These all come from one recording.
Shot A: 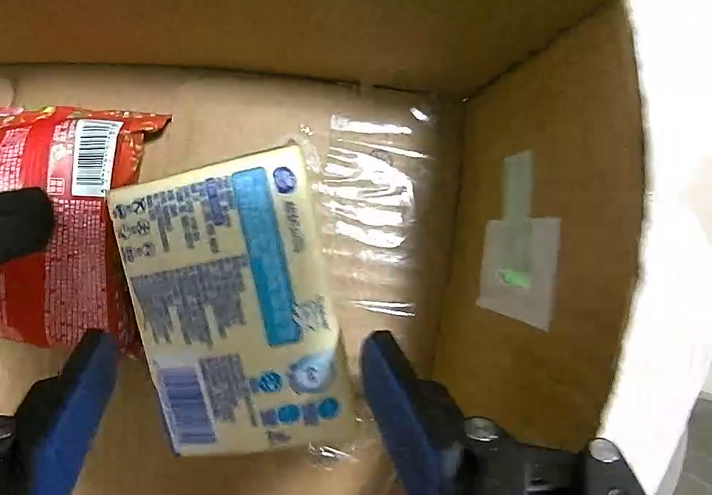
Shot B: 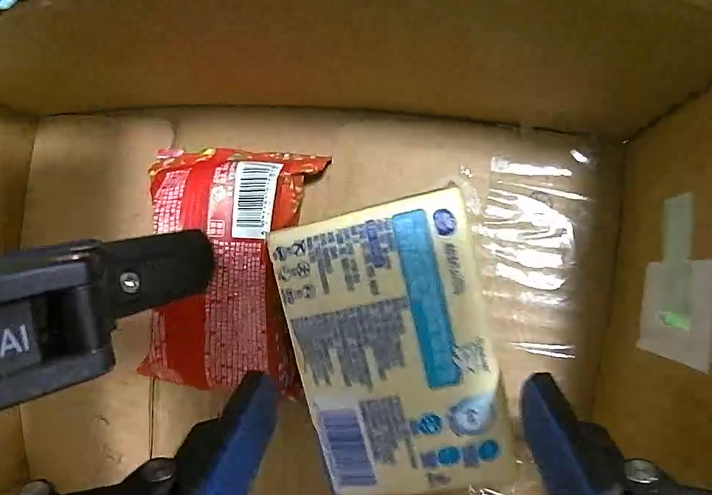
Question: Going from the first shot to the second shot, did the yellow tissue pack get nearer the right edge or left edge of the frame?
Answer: right edge

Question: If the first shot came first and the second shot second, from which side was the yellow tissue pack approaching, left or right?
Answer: left

